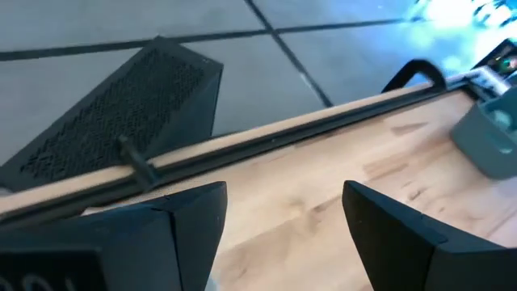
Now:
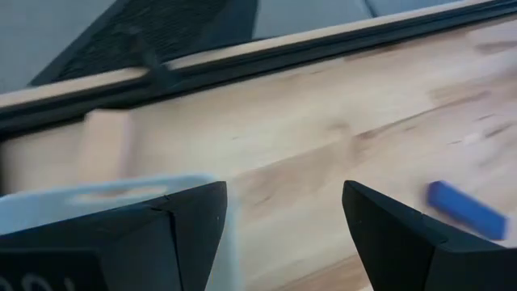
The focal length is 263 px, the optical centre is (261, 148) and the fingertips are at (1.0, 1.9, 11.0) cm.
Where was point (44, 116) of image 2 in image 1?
[42, 218]
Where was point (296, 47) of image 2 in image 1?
[256, 140]
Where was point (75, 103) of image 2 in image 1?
[71, 203]
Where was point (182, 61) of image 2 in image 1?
[163, 158]
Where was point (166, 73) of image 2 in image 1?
[151, 171]
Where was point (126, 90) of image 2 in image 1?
[116, 188]
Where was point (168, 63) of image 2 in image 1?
[151, 160]
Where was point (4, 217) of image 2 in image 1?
out of view
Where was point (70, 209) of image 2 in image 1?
out of view
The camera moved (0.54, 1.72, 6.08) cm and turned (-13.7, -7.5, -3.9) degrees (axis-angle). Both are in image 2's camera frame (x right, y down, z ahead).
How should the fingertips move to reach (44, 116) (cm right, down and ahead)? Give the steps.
In image 1: (42, 218)
Lens distortion: small
With the camera's turn undone = (42, 218) rotated by (13.7, 7.5, 3.9) degrees = (98, 138)
Shift in x = 98 − 44 = 54 px
Pixels from centre = 98 − 261 = -163 px
Depth = (focal length × move right − pixels from centre × move ahead) / shift = (263 × 0.54 − (-163) × 6.08) / 54 = (142.02 − (-991.04)) / 54 = 1133.06 / 54 = 21.0 cm
Right of the camera ≈ -17.6 cm
Down from the camera ≈ -2.5 cm
From the fingertips = (right, down, depth) − fingertips = (-17.6, -2.5, 21.0) − (1.0, 1.9, 11.0) = (-18.6, -4.4, 10.0) cm
If I closed now, would that point be between the fingertips? no
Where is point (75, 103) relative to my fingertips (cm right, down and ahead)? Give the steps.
In image 1: (71, 203)
Lens distortion: small
With the camera's turn undone = (71, 203) rotated by (13.7, 7.5, 3.9) degrees = (120, 127)
Shift in x = 120 − 75 = 45 px
Pixels from centre = 120 − 261 = -141 px
Depth = (focal length × move right − pixels from centre × move ahead) / shift = (263 × 0.54 − (-141) × 6.08) / 45 = (142.02 − (-857.28)) / 45 = 999.3 / 45 = 22.2 cm
Right of the camera ≈ -15.9 cm
Down from the camera ≈ -3.9 cm
From the fingertips = (right, down, depth) − fingertips = (-15.9, -3.9, 22.2) − (1.0, 1.9, 11.0) = (-16.9, -5.8, 11.2) cm
If I closed now, would that point be between the fingertips? no
